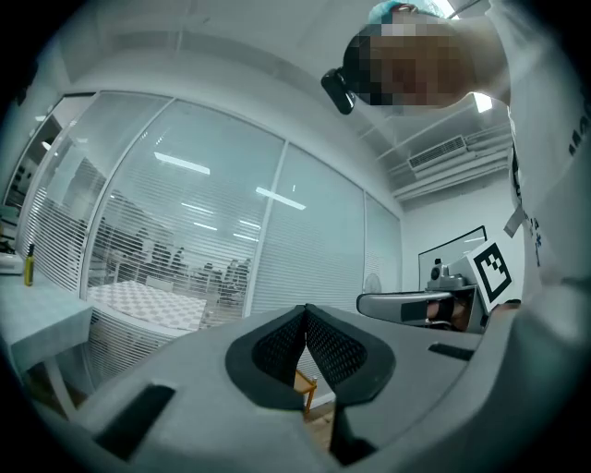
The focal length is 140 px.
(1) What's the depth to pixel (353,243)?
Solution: Close to 132.6 centimeters.
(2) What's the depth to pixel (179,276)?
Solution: Close to 59.9 centimeters.
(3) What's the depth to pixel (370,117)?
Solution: Close to 142.5 centimeters.
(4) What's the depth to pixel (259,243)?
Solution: Close to 85.4 centimeters.
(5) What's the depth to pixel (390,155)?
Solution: Close to 195.3 centimeters.
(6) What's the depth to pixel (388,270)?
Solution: Close to 163.4 centimeters.
